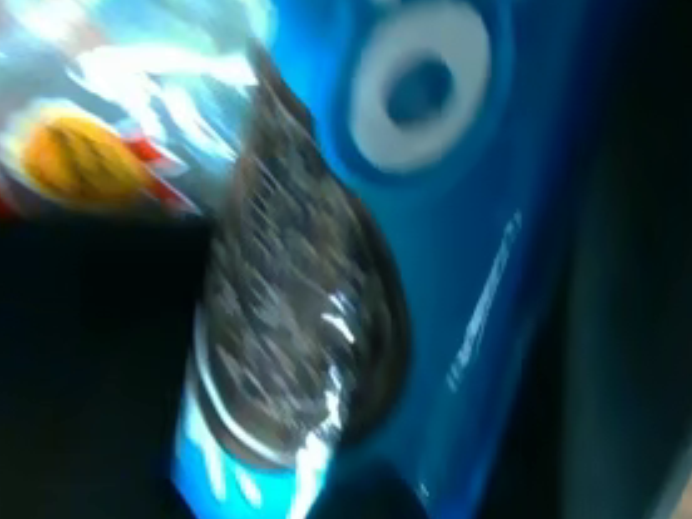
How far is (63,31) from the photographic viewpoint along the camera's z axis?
4.71 inches

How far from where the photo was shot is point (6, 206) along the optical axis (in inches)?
5.77

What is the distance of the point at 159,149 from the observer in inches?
5.19

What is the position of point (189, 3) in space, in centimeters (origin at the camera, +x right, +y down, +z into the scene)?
(-2.2, -3.6, 11.5)

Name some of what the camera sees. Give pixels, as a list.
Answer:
- Oreo packet (422, 124)

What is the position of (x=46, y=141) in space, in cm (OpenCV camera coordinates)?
(-4.9, -1.9, 13.2)

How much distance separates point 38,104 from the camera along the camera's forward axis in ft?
0.418

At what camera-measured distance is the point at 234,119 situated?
126 millimetres

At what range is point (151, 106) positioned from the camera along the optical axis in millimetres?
126

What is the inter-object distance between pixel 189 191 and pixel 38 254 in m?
0.036

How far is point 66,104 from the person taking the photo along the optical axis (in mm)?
127

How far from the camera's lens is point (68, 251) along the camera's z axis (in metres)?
0.154
